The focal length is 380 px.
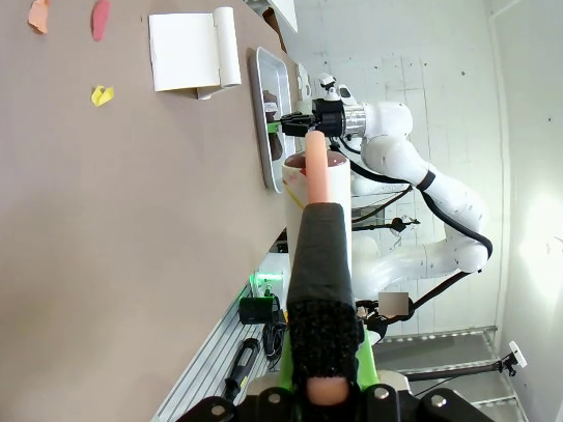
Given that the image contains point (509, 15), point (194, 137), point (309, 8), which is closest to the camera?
point (194, 137)

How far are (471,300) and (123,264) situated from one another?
14.421ft

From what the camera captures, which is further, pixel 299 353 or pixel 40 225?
pixel 40 225

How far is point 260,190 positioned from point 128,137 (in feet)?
1.601

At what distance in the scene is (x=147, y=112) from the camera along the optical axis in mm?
412

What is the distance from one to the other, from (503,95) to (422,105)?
0.882 m

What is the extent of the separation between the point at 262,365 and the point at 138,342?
81.3cm

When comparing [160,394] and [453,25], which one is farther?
[453,25]

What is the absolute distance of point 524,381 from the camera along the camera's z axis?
9.458ft

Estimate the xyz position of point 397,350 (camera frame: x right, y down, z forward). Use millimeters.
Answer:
(1422, 1713, 4252)

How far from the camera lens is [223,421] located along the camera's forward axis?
0.276 feet

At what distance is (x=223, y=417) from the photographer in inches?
3.38

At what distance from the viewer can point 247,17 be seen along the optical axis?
845mm

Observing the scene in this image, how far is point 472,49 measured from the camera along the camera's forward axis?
10.966ft

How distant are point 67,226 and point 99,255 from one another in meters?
0.046

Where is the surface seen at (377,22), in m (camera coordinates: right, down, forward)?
(0.994, -2.005, 3.551)

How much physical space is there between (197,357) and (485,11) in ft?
13.673

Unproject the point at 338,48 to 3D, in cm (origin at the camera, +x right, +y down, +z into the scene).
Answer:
(59.1, -173.7, 372.6)

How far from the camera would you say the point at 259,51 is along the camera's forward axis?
0.858 metres

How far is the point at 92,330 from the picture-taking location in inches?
11.40

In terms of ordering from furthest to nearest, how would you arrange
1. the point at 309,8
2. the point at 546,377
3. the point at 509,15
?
1. the point at 309,8
2. the point at 509,15
3. the point at 546,377

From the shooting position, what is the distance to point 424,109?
11.899ft

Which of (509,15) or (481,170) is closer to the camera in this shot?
(509,15)
